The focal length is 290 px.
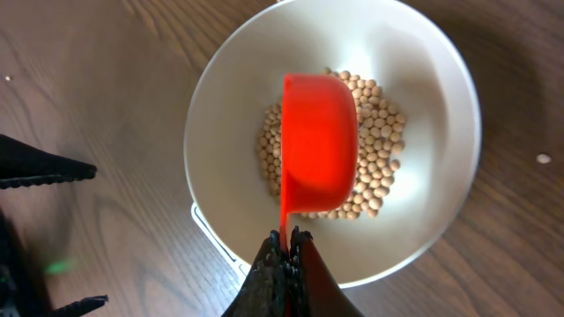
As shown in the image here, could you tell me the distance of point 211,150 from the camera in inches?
7.88

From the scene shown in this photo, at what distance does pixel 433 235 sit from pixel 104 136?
1.307 feet

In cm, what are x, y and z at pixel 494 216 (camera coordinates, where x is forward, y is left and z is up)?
(20.5, -15.6, -4.3)

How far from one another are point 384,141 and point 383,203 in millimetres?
43

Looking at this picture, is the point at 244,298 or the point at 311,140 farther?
the point at 311,140

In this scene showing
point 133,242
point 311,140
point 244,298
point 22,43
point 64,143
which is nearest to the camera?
point 244,298

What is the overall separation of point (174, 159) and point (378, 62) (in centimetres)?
24.0

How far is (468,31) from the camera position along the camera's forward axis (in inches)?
8.81

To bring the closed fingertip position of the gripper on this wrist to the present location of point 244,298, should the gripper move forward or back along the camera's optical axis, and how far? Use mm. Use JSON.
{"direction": "back", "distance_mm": 31}

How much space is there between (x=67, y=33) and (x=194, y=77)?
0.276m

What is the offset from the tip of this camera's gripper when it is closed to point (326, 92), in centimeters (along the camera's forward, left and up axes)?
(0.8, -1.7, 5.8)

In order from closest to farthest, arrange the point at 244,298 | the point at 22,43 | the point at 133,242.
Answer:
the point at 244,298
the point at 133,242
the point at 22,43

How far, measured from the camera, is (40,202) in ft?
1.380

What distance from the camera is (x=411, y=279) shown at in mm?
221

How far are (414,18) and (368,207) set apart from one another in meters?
0.117

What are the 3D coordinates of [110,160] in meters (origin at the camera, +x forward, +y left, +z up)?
(0.369, 0.219, -0.005)

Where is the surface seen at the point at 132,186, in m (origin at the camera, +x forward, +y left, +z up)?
(0.348, 0.179, -0.036)

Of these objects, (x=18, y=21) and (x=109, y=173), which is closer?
(x=109, y=173)

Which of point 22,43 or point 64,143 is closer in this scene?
point 64,143

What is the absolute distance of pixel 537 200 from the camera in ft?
0.644

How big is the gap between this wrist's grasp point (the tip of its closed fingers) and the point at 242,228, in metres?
0.098

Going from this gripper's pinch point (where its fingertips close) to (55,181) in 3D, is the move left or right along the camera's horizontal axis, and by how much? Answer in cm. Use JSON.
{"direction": "left", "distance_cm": 16.0}

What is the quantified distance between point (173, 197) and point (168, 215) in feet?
0.068

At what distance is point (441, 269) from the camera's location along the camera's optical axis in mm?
214

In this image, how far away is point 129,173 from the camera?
353 millimetres

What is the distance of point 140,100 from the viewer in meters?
0.359

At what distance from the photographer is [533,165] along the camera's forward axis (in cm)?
19.9
